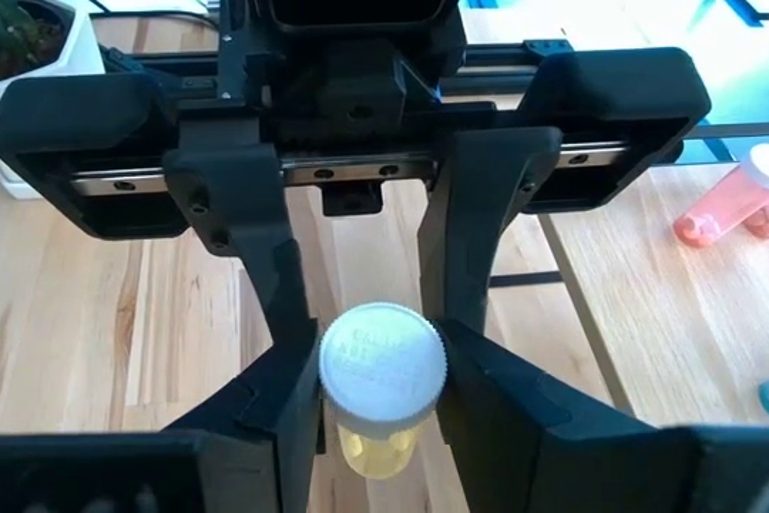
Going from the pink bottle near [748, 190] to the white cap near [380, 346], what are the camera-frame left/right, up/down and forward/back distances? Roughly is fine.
208 mm to the left, 53 mm down and 147 mm back
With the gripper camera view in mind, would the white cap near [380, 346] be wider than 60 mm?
no
